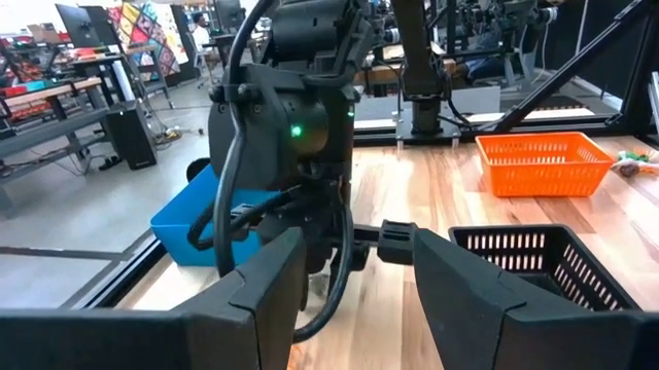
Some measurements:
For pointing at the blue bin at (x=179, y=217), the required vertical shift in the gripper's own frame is down.
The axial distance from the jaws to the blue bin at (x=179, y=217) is 0.32 metres.
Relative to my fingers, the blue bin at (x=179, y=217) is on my left.
